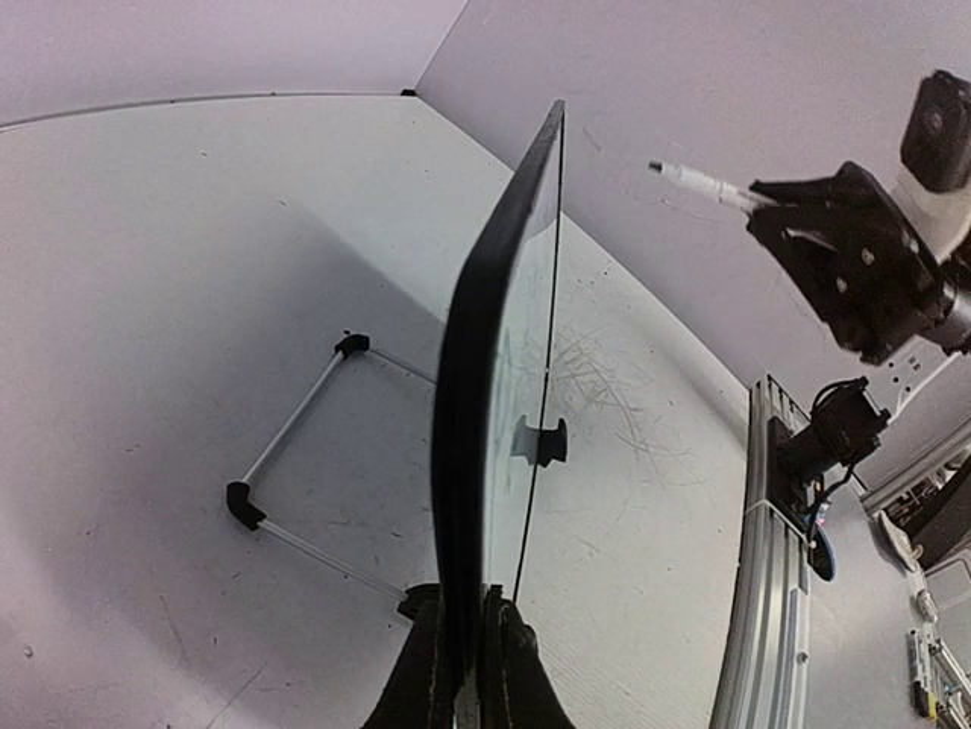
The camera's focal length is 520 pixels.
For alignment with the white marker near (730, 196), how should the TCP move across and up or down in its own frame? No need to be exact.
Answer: 12 cm to the right; 6 cm up
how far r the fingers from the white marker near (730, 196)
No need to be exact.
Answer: 20 cm
